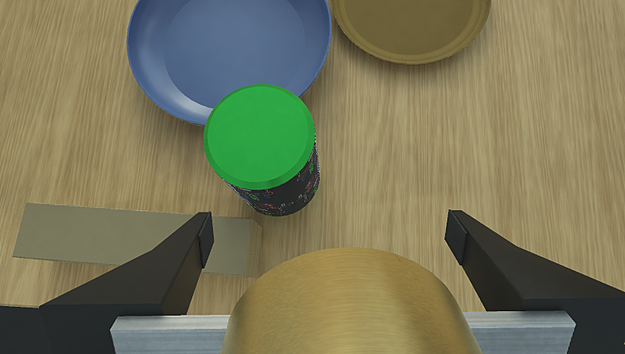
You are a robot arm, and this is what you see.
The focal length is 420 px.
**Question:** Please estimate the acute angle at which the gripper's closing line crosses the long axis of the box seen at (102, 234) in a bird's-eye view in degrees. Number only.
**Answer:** 5

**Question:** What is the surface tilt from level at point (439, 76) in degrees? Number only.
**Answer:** 0

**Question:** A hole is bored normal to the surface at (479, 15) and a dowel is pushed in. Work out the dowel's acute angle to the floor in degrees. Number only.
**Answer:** 67

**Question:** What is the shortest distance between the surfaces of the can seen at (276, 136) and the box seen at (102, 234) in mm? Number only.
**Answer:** 11

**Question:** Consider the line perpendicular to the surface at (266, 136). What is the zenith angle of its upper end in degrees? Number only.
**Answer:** 0

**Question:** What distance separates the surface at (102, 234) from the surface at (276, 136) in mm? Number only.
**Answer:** 161

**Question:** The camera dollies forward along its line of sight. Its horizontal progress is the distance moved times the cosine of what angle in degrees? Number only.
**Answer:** 75

